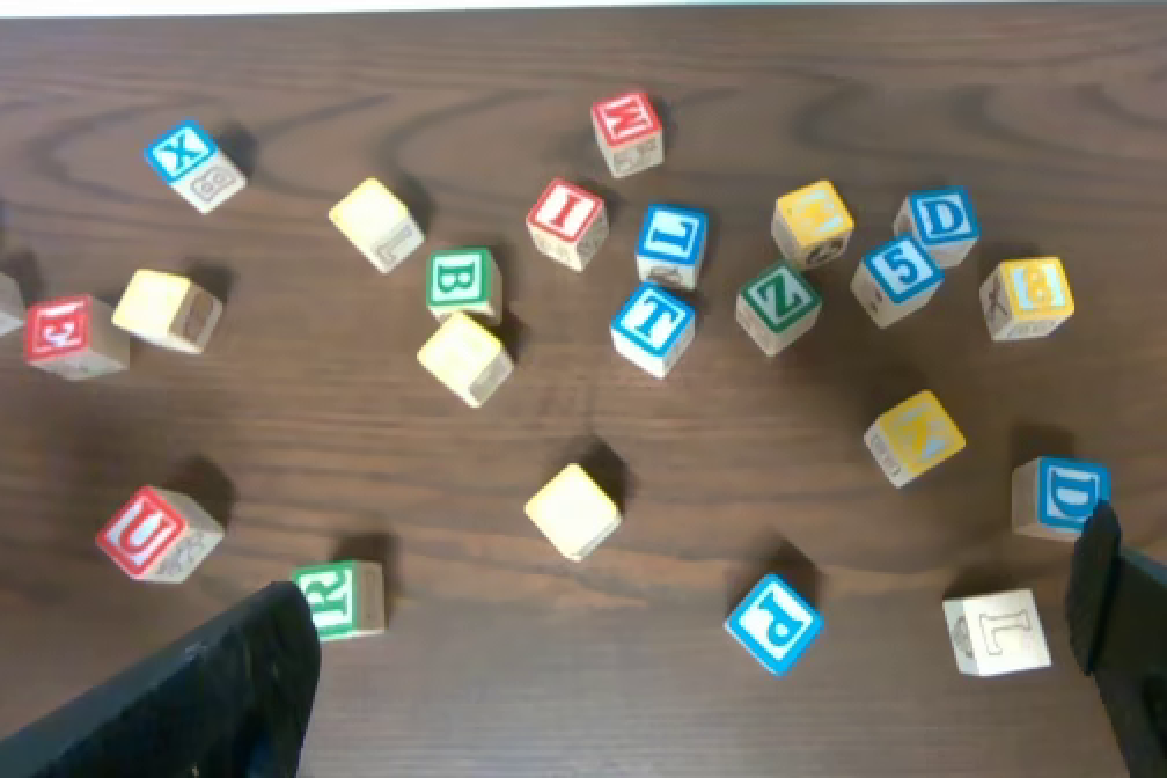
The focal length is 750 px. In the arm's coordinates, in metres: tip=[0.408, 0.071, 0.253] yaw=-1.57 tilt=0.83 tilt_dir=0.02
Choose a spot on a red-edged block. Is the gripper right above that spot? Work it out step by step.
Red-edged block: at (570, 214)
Going straight down, the gripper lands at: (689, 664)
Gap right in the picture ≈ -0.060 m
Gap up in the picture ≈ 0.209 m
Picture right, in the arm's axes = (cos(yaw), sin(yaw)) = (cos(-1.57), sin(-1.57)) = (0.001, -1.000)
Picture up, in the arm's axes = (-sin(yaw), cos(yaw)) = (1.000, 0.001)
Move = gap right × picture right + gap up × picture up = -0.060 × (0.001, -1.000) + 0.209 × (1.000, 0.001) = (0.209, 0.060) m
Target = tip + move = (0.408, 0.071) + (0.209, 0.060) = (0.617, 0.131) m
Distance to move = √(0.209² + 0.060²) = 0.217 m
Lined up (within 0.02 m)? 0.217 ≥ 0.02, so no
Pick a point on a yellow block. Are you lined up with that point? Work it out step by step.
Yellow block: at (570, 510)
Going straight down, the gripper lands at: (689, 664)
Gap right in the picture ≈ -0.051 m
Gap up in the picture ≈ 0.062 m
Picture right, in the arm's axes = (cos(yaw), sin(yaw)) = (cos(-1.57), sin(-1.57)) = (0.001, -1.000)
Picture up, in the arm's axes = (-sin(yaw), cos(yaw)) = (1.000, 0.001)
Move = gap right × picture right + gap up × picture up = -0.051 × (0.001, -1.000) + 0.062 × (1.000, 0.001) = (0.062, 0.051) m
Target = tip + move = (0.408, 0.071) + (0.062, 0.051) = (0.470, 0.122) m
Distance to move = √(0.062² + 0.051²) = 0.080 m
Lined up (within 0.02 m)? 0.080 ≥ 0.02, so no
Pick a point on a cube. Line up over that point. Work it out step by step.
Cube: at (193, 165)
Going straight down, the gripper lands at: (689, 664)
Gap right in the picture ≈ -0.261 m
Gap up in the picture ≈ 0.239 m
Picture right, in the arm's axes = (cos(yaw), sin(yaw)) = (cos(-1.57), sin(-1.57)) = (0.001, -1.000)
Picture up, in the arm's axes = (-sin(yaw), cos(yaw)) = (1.000, 0.001)
Move = gap right × picture right + gap up × picture up = -0.261 × (0.001, -1.000) + 0.239 × (1.000, 0.001) = (0.239, 0.261) m
Target = tip + move = (0.408, 0.071) + (0.239, 0.261) = (0.647, 0.332) m
Distance to move = √(0.239² + 0.261²) = 0.354 m
Lined up before the move (within 0.02 m)? 0.354 ≥ 0.02, so no
